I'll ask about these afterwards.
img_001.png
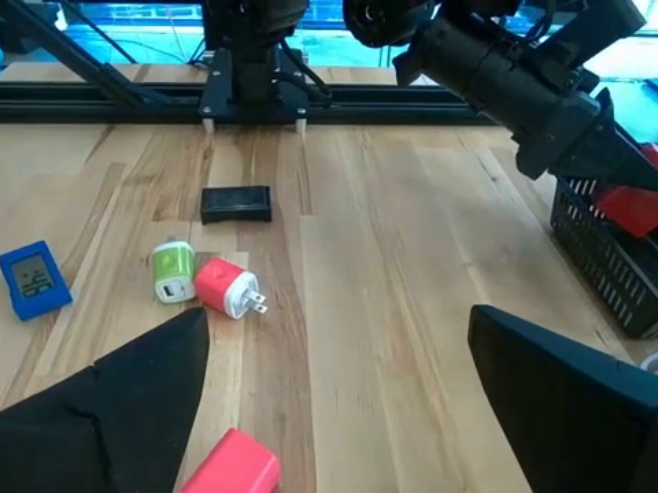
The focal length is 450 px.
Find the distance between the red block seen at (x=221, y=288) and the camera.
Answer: 0.30 m
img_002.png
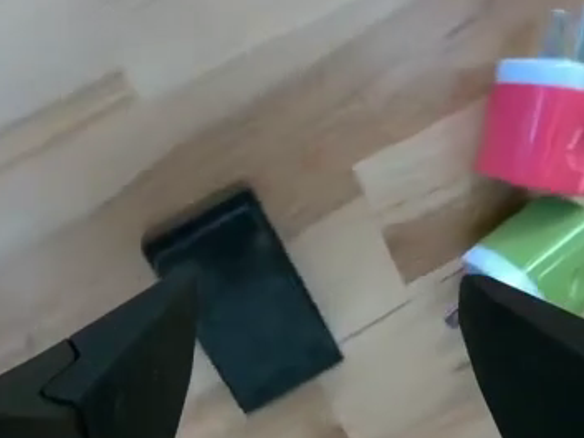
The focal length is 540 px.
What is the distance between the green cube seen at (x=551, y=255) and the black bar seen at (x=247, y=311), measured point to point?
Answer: 0.09 m
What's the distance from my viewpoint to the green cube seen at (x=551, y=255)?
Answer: 0.16 m
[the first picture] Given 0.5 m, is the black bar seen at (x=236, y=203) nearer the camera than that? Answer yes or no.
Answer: Yes
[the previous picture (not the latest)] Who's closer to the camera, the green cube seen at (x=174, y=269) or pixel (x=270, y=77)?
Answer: The green cube seen at (x=174, y=269)
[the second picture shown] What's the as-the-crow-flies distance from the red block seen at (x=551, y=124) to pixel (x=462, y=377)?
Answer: 0.10 m
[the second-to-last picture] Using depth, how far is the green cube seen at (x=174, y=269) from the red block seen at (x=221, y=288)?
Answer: 0.04 m
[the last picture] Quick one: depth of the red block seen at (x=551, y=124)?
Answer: 0.15 m
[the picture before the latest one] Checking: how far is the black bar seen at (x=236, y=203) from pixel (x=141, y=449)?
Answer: 0.33 m
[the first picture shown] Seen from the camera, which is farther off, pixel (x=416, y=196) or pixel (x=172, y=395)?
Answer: Pixel (x=416, y=196)
